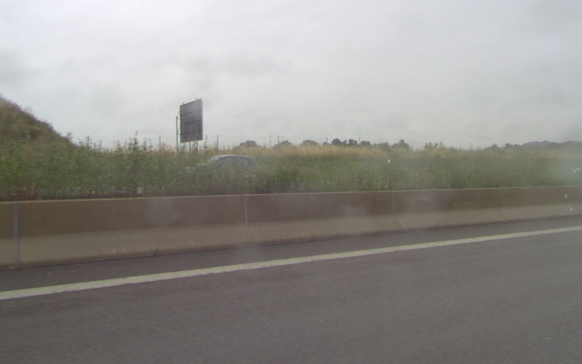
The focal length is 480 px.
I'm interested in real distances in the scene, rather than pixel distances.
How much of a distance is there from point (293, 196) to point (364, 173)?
2159 millimetres

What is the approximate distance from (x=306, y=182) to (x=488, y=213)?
487 cm

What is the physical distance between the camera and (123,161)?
298 inches

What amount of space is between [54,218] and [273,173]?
424 cm

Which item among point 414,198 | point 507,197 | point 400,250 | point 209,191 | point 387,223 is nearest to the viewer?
point 400,250

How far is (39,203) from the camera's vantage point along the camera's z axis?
6199mm

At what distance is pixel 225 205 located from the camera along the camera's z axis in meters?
7.86

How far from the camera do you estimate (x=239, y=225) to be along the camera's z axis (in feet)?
26.0

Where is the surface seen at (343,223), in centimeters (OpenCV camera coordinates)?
(95, 73, 923)

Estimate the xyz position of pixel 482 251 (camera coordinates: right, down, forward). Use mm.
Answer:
(3005, 1040, 8076)

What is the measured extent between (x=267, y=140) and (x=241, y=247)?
111 feet

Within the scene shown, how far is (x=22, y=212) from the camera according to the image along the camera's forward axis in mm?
6042

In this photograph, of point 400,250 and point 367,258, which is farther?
point 400,250

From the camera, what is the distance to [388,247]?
8.07m

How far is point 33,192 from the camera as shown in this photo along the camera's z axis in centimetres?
679

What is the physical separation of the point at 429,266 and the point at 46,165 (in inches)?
222

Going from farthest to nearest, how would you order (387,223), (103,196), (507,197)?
(507,197) → (387,223) → (103,196)

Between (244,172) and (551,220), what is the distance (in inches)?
298

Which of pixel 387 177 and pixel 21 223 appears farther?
pixel 387 177

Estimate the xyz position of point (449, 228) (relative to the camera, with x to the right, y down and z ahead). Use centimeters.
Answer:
(321, 91, 1039)

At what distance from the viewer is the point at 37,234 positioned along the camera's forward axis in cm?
612

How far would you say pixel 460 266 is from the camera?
688 centimetres

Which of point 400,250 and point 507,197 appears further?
point 507,197
